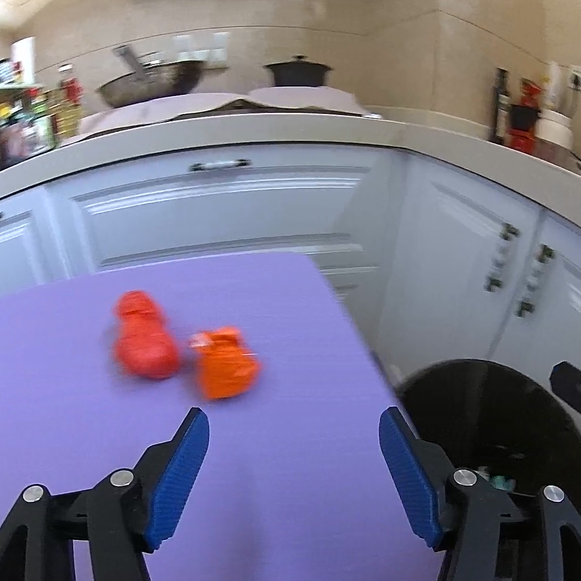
**Question:** With columns numbered from the left edge, is the column shift that would bring the red wrapper seen at x=143, y=344 to the centre negative or positive?
**Answer:** Positive.

**Question:** If the camera rolled a half turn around its lens axis, which side of the image would the red wrapper seen at x=143, y=344 be on, left or right?
**Answer:** Right.

